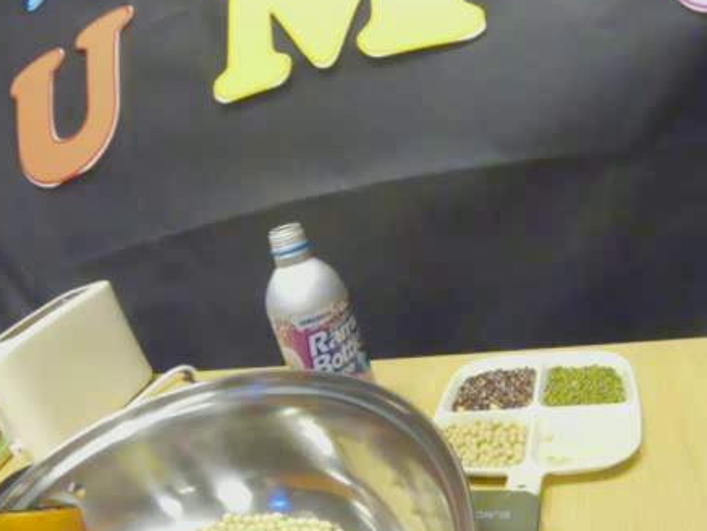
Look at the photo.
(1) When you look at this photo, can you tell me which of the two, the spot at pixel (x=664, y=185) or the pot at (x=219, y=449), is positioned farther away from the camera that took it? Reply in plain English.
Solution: Between the spot at pixel (x=664, y=185) and the pot at (x=219, y=449), the greater distance from the camera belongs to the spot at pixel (x=664, y=185).
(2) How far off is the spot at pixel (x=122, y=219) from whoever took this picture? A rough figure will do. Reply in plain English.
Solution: From the viewpoint of this photo, the spot at pixel (x=122, y=219) is 78 centimetres away.
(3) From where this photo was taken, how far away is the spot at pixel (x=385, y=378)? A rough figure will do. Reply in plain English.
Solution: The spot at pixel (x=385, y=378) sits 51 centimetres from the camera.
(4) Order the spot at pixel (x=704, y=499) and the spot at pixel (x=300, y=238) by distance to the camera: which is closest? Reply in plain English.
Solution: When the spot at pixel (x=704, y=499) and the spot at pixel (x=300, y=238) are compared by distance to the camera, the closer is the spot at pixel (x=704, y=499).
